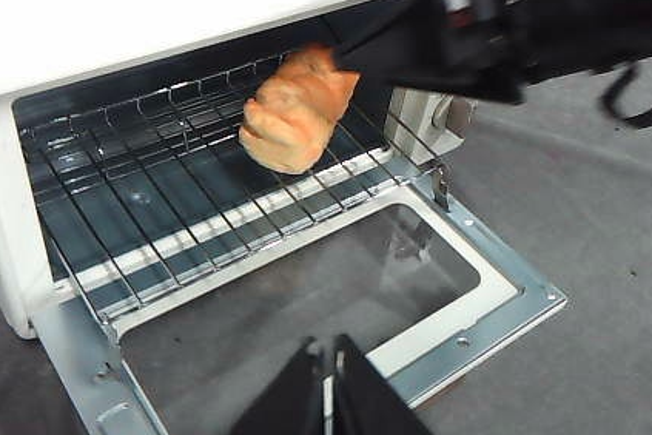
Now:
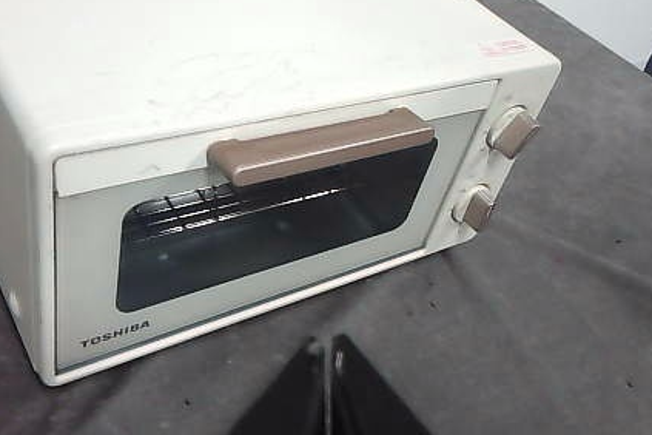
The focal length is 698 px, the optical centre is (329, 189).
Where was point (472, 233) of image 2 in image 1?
[458, 140]
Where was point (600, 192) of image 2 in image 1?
[596, 80]
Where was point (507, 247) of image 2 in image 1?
[499, 148]
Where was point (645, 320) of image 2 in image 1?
[647, 206]
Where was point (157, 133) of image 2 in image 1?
[81, 66]
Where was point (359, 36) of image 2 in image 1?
out of view
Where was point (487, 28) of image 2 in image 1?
out of view
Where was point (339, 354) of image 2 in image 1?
on the gripper
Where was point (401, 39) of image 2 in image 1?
out of view
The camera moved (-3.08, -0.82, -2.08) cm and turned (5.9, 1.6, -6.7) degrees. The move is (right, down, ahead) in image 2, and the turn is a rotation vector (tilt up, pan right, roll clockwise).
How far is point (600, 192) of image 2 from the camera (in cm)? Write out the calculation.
In image 1: (596, 80)
Lens distortion: small
Corrected for the turn = (596, 80) rotated by (-5.9, -1.6, 6.7) degrees = (578, 183)
Shift in x = 578 - 600 = -22 px
Pixels from centre = 578 - 329 = 249 px
Depth = (focal length * move right - pixels from centre * move ahead) / shift = (698 * (-3.08) - 249 * (-2.08)) / (-22) = (-2149.84 - (-517.92)) / (-22) = -1631.92 / (-22) = 74.2 cm
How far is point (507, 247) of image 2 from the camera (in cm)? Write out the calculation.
In image 1: (499, 148)
Lens distortion: small
Corrected for the turn = (499, 148) rotated by (-5.9, -1.6, 6.7) degrees = (478, 239)
Shift in x = 478 - 507 = -29 px
Pixels from centre = 478 - 329 = 149 px
Depth = (focal length * move right - pixels from centre * move ahead) / shift = (698 * (-3.08) - 149 * (-2.08)) / (-29) = (-2149.84 - (-309.92)) / (-29) = -1839.92 / (-29) = 63.4 cm
